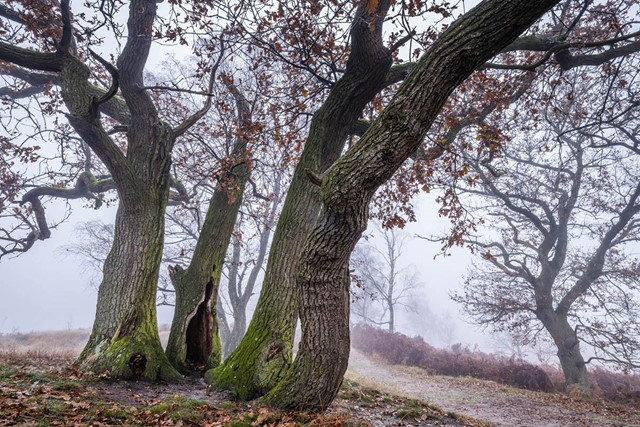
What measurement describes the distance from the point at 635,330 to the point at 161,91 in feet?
57.6

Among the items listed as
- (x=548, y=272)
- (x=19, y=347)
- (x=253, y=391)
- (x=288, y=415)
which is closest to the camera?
(x=288, y=415)

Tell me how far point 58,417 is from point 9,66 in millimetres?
8298

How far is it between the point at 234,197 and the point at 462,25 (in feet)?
16.9

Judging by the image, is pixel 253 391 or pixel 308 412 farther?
pixel 253 391

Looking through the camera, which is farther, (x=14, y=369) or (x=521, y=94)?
(x=521, y=94)

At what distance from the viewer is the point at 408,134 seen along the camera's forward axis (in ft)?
9.34

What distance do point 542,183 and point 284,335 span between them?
1385cm

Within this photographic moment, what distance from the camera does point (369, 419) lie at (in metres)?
4.51

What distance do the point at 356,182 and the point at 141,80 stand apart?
629 cm

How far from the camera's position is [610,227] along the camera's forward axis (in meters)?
12.7

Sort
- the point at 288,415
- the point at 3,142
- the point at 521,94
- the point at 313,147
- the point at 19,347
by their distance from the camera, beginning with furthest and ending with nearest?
the point at 19,347, the point at 3,142, the point at 521,94, the point at 313,147, the point at 288,415

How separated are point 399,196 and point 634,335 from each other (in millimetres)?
10624

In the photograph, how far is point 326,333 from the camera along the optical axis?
332 cm

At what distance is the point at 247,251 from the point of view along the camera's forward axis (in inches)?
643

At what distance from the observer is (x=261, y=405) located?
363cm

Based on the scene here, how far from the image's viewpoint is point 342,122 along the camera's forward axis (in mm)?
5410

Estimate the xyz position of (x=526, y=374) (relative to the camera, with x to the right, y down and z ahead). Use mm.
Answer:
(8362, 6519, 13680)

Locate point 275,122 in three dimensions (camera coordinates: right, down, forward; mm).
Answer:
(-914, -1870, 6941)

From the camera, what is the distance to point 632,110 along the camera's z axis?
864 centimetres

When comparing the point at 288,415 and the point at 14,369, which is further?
the point at 14,369

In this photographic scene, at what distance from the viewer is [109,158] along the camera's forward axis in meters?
6.00

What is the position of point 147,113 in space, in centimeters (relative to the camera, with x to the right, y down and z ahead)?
(-338, -196, 662)
